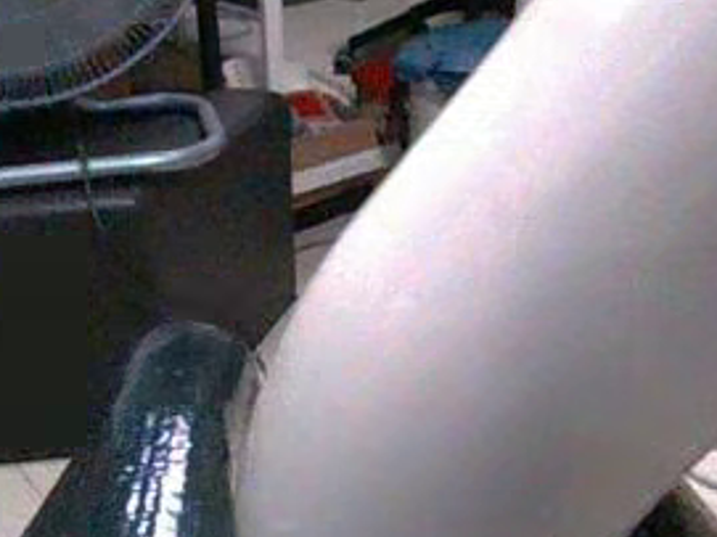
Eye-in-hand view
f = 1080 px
What is the depth value of point <212, 408>? Reply in plain English.
Estimated at 6.7 centimeters.
how far away is point <136, 205> from the camera in this shot
Reply in plain English.
Around 96.5 centimeters.
Seen from the camera, which is farther off, point <228, 429> or point <212, 207>? Reply in plain English.
Looks like point <212, 207>.
distance camera point <347, 260>
Reply in plain English.
Depth: 6.4 centimeters.
whether point <3, 41> is farther from the viewer than point <271, 416>
Write 1 for yes and 0 for no.
1
